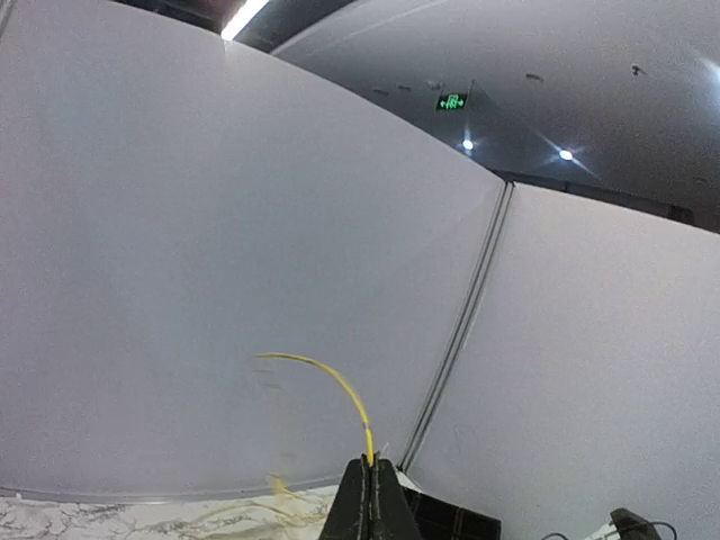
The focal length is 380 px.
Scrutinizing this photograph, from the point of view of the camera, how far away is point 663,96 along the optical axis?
152.9 cm

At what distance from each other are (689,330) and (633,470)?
0.332 metres

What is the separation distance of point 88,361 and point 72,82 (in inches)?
18.50

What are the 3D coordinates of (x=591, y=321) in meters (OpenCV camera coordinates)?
(0.532, 0.103, 0.793)

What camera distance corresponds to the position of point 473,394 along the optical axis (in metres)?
1.021

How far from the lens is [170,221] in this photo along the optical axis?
572 millimetres

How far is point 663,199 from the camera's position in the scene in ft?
9.090

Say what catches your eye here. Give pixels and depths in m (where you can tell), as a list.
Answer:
- yellow cable (353, 396)
- green exit sign (451, 102): 2.828 m

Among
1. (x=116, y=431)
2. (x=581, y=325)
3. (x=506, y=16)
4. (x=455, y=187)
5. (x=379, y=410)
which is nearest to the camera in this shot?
(x=116, y=431)

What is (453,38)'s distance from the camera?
6.390 ft

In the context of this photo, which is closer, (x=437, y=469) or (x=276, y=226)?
(x=276, y=226)

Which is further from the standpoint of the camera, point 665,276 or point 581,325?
point 581,325

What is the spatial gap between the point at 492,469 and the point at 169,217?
982 mm

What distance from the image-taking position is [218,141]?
577mm

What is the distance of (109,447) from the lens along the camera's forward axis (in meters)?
0.593

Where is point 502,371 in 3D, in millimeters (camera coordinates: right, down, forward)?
(365, 253, 962)

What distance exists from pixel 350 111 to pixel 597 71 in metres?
1.845

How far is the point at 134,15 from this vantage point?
0.420 metres
